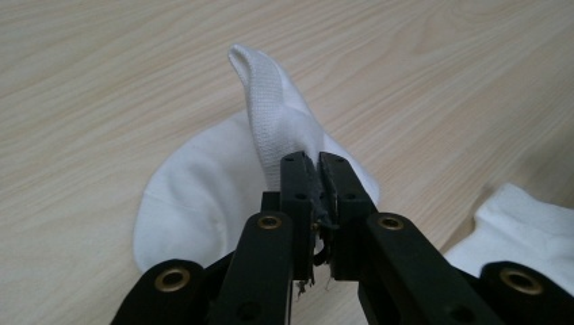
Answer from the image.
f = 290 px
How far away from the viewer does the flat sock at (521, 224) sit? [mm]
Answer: Its depth is about 167 mm.
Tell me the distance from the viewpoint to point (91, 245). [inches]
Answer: 5.3 in.
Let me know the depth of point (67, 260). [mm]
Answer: I'd estimate 131 mm.
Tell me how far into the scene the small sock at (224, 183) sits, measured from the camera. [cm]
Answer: That's 15.9 cm.
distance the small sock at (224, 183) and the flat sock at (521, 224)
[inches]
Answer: ~6.7 in
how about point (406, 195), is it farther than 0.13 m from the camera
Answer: yep
